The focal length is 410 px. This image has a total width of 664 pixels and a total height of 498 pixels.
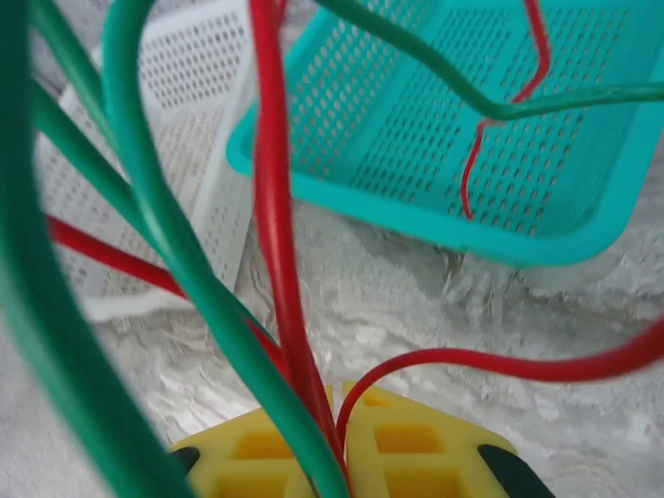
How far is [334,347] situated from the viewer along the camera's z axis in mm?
317

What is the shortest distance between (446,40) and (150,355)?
1.411ft

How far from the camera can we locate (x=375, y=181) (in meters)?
0.369

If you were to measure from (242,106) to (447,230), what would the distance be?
0.699 ft

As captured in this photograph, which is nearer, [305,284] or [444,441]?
[444,441]

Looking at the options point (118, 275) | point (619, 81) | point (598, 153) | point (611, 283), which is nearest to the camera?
point (611, 283)

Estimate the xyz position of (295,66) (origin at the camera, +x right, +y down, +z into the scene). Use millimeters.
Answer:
(-31, -149, 329)

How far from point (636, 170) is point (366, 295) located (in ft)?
0.641

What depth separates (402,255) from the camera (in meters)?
0.330

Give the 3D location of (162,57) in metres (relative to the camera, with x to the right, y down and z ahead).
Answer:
(-0.206, -0.231, 0.483)

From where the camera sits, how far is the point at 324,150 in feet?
1.217

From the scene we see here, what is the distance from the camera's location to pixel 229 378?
33.9 cm

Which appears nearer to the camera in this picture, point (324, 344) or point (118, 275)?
point (324, 344)

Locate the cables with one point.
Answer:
(273, 208)

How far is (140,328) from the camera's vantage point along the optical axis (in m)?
0.402

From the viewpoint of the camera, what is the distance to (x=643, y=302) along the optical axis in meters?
0.252

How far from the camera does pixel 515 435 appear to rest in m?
0.246

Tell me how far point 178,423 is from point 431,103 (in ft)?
1.200
